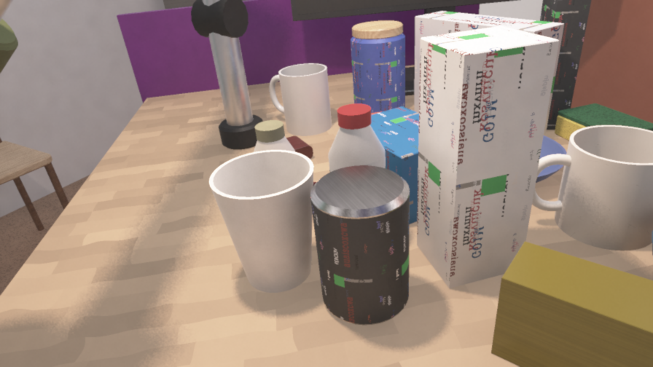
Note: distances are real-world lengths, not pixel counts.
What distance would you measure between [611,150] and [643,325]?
10.04 inches

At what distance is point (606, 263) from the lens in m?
0.388

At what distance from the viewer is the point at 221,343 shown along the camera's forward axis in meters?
0.346

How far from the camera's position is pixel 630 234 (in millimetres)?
391

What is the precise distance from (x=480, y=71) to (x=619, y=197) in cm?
19.5

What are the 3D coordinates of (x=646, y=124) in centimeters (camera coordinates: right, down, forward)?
(40.2, -7.4, 54.7)

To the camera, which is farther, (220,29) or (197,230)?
(220,29)

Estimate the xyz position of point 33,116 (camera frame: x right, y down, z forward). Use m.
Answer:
(-1.545, -0.355, 2.297)

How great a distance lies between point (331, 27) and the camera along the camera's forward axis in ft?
3.147

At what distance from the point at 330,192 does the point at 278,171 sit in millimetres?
103

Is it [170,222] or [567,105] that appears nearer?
[170,222]

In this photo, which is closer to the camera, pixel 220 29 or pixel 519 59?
pixel 519 59

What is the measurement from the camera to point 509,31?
32.7 cm

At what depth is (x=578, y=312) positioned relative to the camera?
0.258 meters

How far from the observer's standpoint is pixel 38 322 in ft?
1.263

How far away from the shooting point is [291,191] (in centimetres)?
33.6

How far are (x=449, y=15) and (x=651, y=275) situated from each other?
17.72 inches
